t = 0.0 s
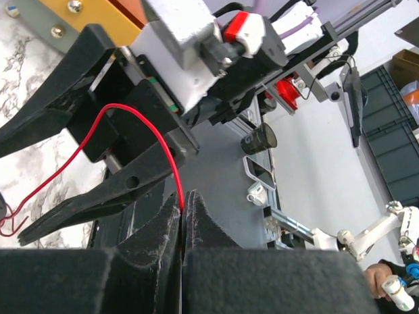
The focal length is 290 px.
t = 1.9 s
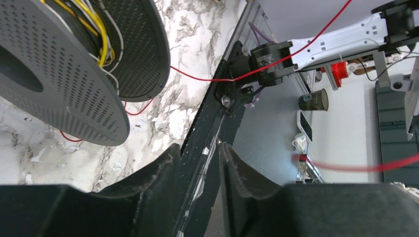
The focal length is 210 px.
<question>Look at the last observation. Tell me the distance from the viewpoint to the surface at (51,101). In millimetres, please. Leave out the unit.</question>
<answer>171</answer>
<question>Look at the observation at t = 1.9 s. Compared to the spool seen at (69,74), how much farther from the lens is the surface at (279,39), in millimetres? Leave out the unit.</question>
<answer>642</answer>
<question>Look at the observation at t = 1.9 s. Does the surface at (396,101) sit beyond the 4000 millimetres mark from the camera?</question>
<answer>no</answer>
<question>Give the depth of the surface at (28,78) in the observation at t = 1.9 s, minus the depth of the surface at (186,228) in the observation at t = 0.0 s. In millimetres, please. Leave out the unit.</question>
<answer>74</answer>
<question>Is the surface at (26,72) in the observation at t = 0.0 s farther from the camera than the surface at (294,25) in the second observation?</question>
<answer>no</answer>
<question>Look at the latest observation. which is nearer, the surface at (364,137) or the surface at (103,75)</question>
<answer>surface at (103,75)</answer>
